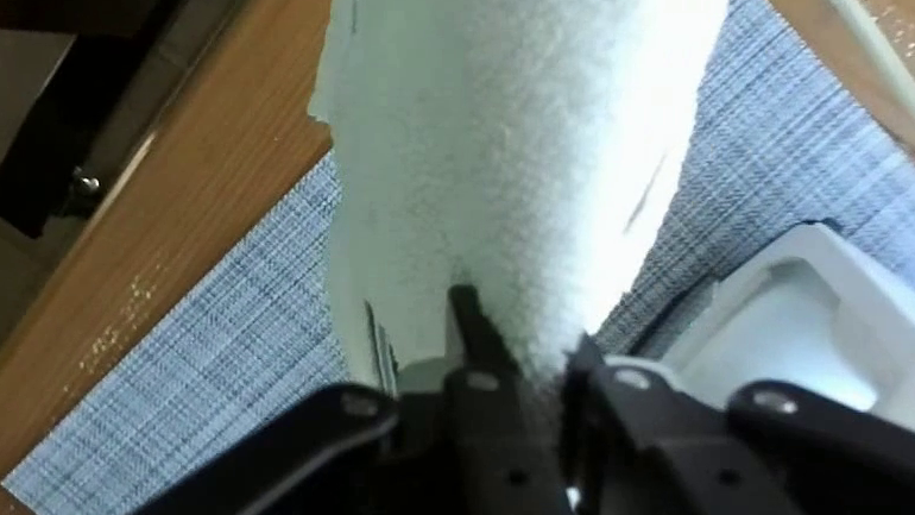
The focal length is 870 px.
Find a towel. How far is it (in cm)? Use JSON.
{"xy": [516, 76], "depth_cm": 16.4}
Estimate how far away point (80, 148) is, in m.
1.024
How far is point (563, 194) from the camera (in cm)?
16.2
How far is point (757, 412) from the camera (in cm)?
11.7
